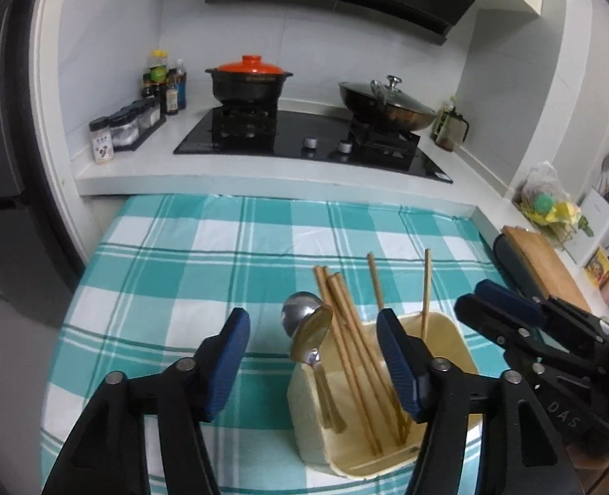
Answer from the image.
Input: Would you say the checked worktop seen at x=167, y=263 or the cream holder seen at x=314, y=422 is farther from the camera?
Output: The checked worktop.
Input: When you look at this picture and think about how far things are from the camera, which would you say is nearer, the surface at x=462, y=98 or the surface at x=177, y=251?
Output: The surface at x=177, y=251.
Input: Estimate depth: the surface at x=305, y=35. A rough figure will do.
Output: Approximately 28 inches.
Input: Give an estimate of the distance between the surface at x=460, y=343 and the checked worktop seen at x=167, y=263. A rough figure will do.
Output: Approximately 16 inches.
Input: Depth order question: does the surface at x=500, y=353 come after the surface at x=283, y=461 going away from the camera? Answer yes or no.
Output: Yes.
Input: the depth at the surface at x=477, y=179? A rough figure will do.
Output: Approximately 29 inches.
